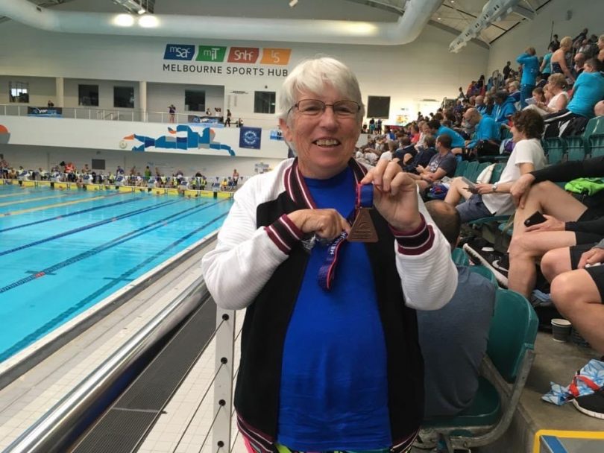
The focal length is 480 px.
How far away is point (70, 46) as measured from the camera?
2120 centimetres

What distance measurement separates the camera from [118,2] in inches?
693

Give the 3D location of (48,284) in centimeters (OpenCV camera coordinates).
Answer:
(-347, 80, 652)

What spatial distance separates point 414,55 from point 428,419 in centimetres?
2107

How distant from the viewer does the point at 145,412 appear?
94.3 inches

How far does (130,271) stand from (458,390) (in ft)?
21.9

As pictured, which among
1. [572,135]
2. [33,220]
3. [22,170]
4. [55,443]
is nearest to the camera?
[55,443]

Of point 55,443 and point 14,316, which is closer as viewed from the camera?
point 55,443

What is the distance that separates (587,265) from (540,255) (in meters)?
0.45

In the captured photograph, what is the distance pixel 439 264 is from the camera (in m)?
0.89

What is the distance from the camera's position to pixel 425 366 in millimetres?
1374

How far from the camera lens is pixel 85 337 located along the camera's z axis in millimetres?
4086

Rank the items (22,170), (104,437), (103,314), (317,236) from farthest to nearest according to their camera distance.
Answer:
(22,170) > (103,314) > (104,437) > (317,236)

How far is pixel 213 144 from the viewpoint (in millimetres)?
19391

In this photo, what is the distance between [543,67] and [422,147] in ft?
10.3

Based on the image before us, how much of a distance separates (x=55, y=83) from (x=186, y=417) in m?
23.7

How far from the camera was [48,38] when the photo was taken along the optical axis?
69.6 feet

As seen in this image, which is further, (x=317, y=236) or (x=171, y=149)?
(x=171, y=149)

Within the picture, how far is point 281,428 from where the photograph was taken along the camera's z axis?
0.92 m

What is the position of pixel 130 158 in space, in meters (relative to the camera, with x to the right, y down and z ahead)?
(-7.60, -3.02, 21.05)

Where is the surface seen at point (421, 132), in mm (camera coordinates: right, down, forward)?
(2025, -1596, 8047)

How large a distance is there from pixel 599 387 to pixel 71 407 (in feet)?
4.63

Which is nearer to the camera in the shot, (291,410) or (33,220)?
(291,410)
